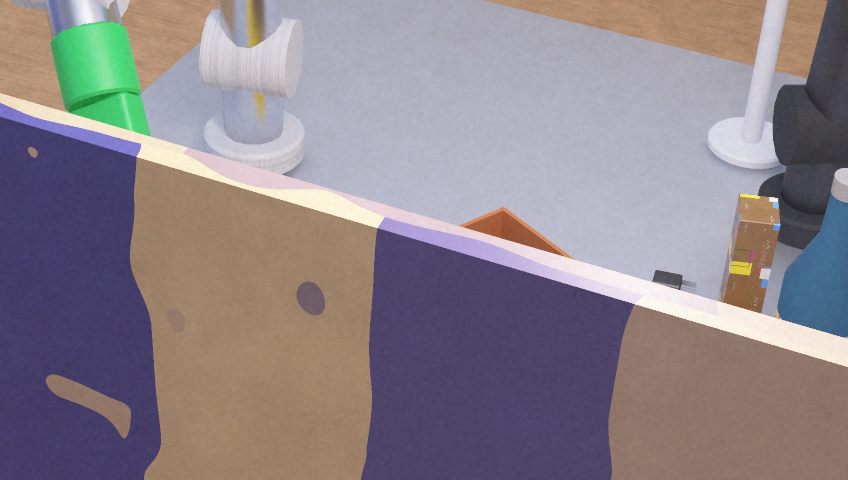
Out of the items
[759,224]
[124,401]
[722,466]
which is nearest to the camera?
[722,466]

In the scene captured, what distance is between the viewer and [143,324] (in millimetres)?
895

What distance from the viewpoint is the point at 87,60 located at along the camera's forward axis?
1501 mm

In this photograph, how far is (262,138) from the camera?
1860mm

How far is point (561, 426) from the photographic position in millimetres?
807

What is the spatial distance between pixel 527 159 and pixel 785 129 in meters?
0.322

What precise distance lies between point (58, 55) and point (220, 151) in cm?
36.3

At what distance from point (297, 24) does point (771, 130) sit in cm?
61.0

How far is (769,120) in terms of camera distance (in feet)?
6.648

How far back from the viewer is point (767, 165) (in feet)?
6.324

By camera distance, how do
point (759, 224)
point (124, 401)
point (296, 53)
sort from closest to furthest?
1. point (124, 401)
2. point (759, 224)
3. point (296, 53)

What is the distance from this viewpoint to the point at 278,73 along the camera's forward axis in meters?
1.786

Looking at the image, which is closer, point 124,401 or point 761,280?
point 124,401

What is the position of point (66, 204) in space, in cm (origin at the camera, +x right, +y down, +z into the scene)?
(-19.5, -1.9, 86.8)

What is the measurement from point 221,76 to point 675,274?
55.5cm

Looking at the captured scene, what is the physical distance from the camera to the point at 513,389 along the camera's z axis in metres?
0.806

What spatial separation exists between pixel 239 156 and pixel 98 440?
2.962 ft

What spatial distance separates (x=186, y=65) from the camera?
207.2 cm

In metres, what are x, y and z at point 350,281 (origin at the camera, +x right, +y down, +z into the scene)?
(-0.038, 0.021, 0.812)

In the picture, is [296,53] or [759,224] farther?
[296,53]

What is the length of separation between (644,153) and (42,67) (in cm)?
207.2

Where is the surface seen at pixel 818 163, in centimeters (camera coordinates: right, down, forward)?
(43.6, -8.5, 175.6)

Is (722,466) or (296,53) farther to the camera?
(296,53)
